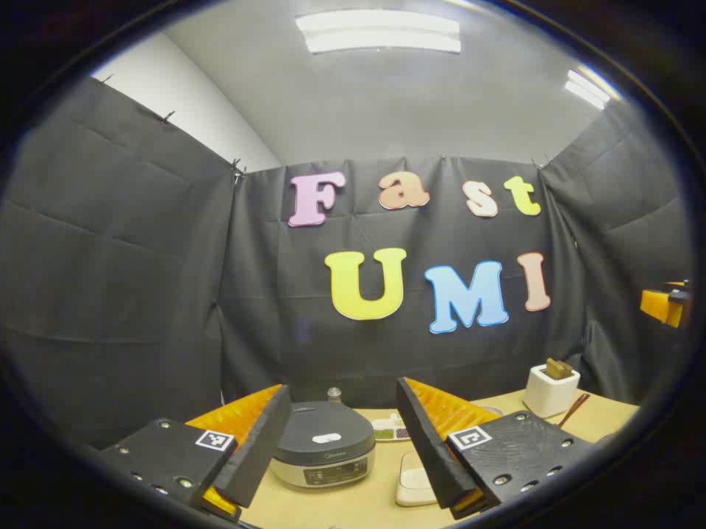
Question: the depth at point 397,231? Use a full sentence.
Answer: The z-distance from the camera to point 397,231 is 105.9 cm.

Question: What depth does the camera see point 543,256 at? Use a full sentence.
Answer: Judging by eye, point 543,256 is 92.0 cm from the camera.

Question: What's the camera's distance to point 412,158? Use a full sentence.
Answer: Point 412,158 is at a depth of 121.1 cm.

